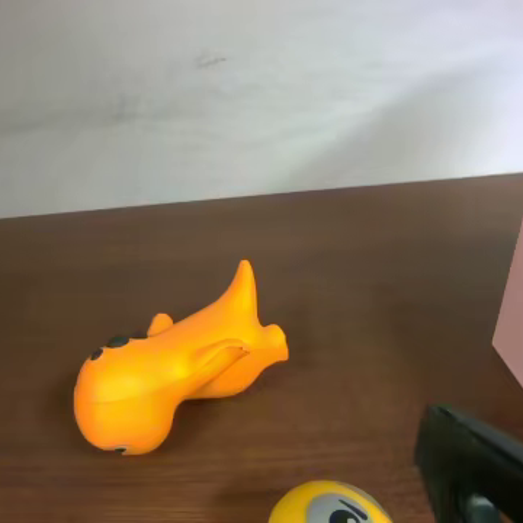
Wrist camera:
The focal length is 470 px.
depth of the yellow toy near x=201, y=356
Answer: It's roughly 283 mm from the lens.
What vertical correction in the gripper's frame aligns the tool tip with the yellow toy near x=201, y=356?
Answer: Move 103 mm down.
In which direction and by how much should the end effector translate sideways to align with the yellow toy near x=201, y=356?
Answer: Probably 2 mm to the right.
